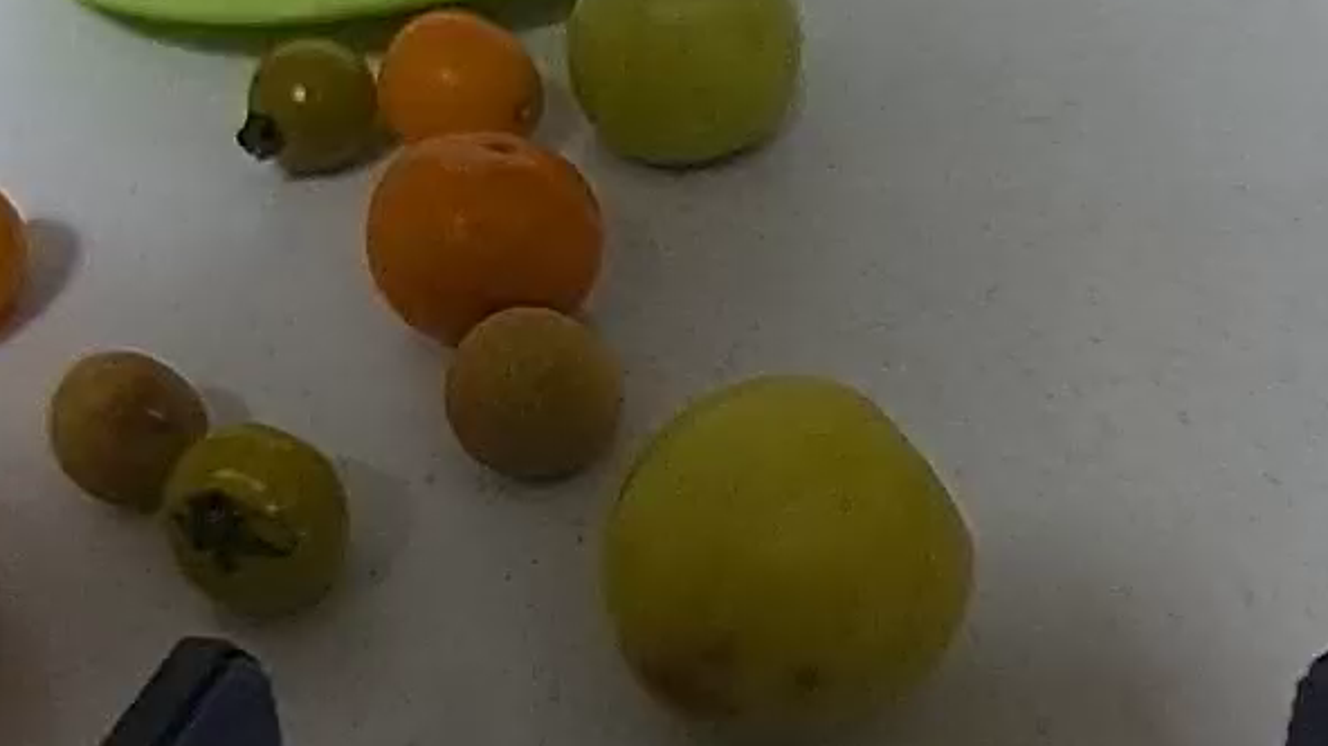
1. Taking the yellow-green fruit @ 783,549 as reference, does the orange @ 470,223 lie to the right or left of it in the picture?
left
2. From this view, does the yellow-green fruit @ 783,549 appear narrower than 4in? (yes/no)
yes
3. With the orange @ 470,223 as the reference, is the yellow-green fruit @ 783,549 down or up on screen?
down
